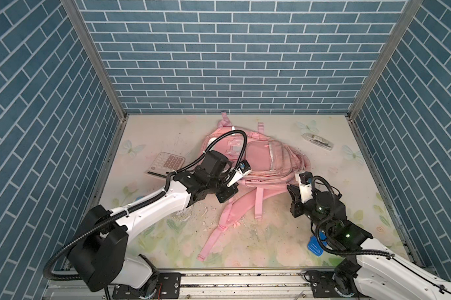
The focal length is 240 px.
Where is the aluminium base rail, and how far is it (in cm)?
(196, 289), 75.1 cm
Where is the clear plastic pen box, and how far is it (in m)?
(321, 141), 1.114 m
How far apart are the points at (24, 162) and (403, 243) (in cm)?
124.0
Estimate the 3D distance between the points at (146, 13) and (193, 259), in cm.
88.2
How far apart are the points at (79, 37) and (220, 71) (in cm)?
55.5
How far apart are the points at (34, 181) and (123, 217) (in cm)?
44.4
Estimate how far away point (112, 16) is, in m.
0.890
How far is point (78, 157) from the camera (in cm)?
90.5
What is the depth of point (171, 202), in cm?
54.5
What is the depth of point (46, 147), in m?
0.744
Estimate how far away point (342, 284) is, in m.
0.666
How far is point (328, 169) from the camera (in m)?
1.032
